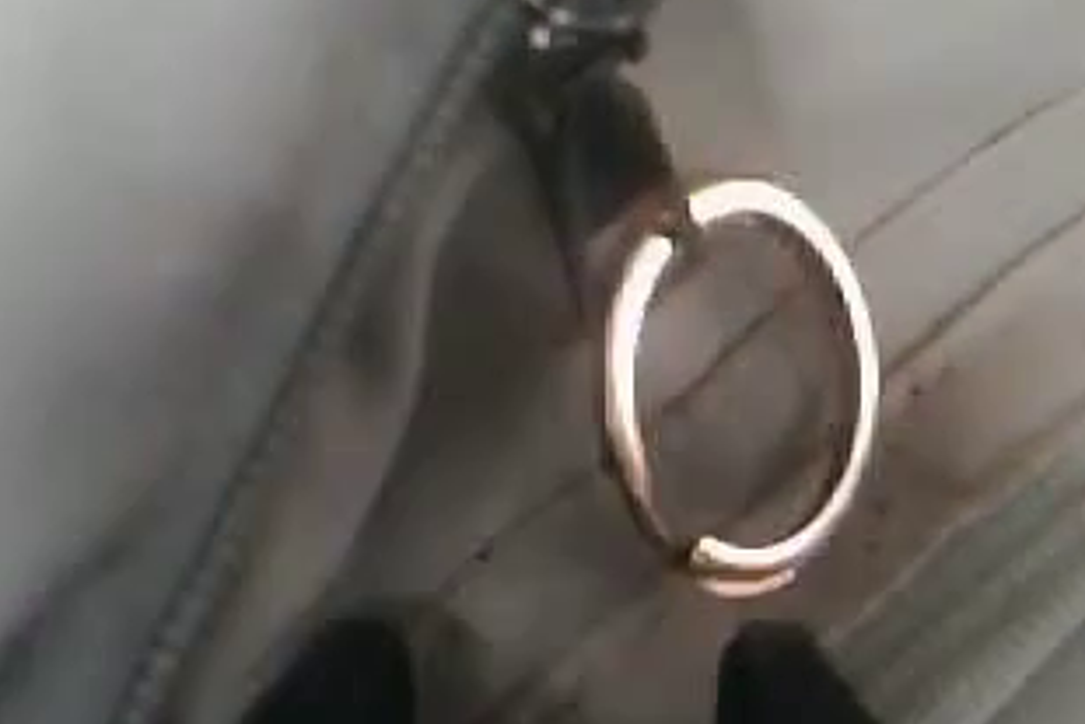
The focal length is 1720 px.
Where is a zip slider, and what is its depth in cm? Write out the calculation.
Location: (631, 225)
Edge pixels: (569, 267), (797, 198)
Size in pixels = √((797 − 569)² + (267 − 198)²) = 238 px
Actual size ≈ 1.9 cm
Depth = focal length × actual size ÷ size in pixels = 1720 × 1.9 ÷ 238 = 13.7 cm
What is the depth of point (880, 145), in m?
0.14
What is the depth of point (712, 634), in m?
0.13
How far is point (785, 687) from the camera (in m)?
0.10
